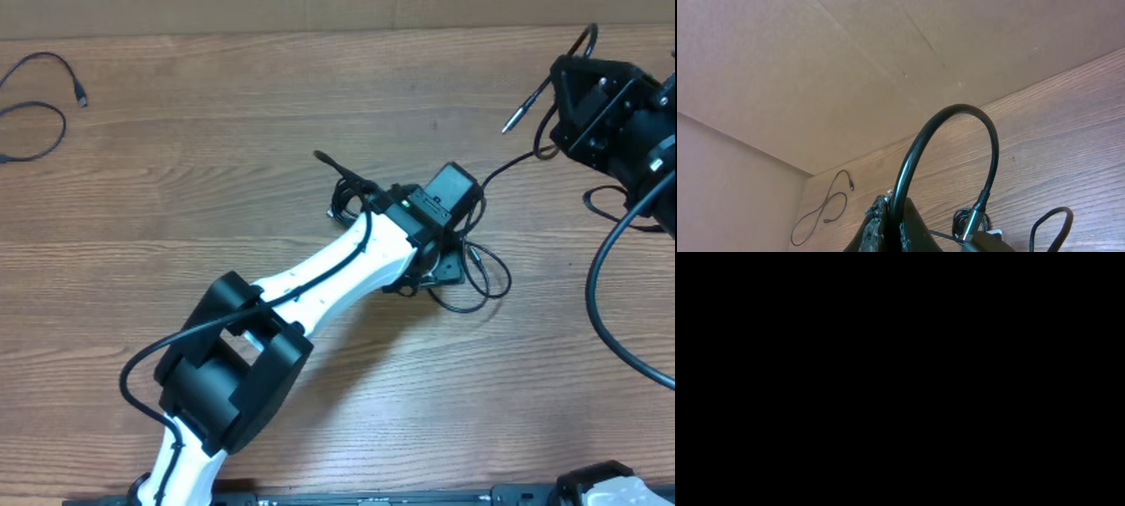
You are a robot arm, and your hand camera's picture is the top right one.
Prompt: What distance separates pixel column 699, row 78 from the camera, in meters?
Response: 0.618m

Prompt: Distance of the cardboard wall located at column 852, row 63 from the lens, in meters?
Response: 0.569m

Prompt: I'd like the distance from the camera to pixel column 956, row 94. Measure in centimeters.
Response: 64.2cm

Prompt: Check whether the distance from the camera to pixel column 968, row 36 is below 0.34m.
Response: no

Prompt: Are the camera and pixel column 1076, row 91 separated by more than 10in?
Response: yes

